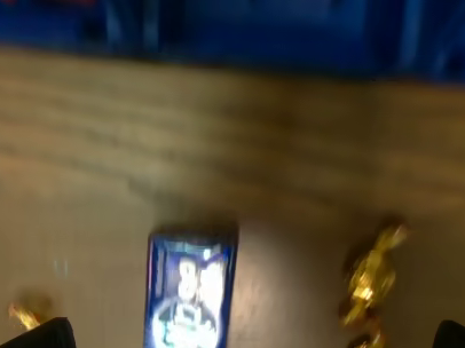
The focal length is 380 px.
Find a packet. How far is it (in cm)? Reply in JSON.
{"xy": [189, 314], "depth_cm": 16.6}
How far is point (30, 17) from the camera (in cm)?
14.0
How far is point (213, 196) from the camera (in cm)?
18.3
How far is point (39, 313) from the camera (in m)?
0.19
